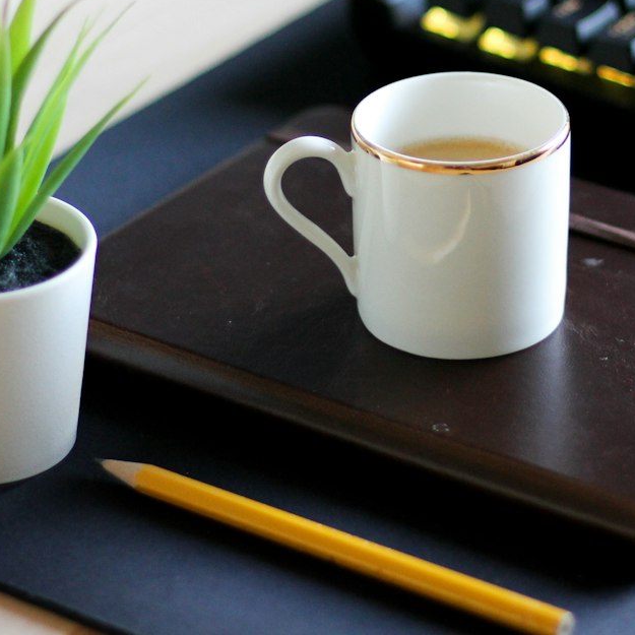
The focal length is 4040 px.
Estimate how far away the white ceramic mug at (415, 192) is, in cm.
126.1
